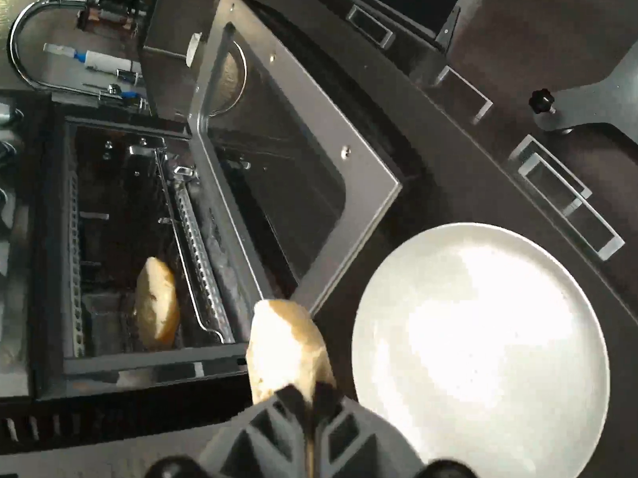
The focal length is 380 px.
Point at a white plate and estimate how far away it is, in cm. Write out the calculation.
Position in the image: (481, 347)
Endpoints: (371, 278), (600, 434)
Size in pixels = √((600 - 371)² + (434 - 278)²) = 277 px
Actual size ≈ 17.6 cm
Distance = focal length · actual size / size in pixels = 380 · 17.6 / 277 = 24.1 cm
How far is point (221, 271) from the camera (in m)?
0.462
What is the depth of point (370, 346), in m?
0.304
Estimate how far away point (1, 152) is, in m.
0.307
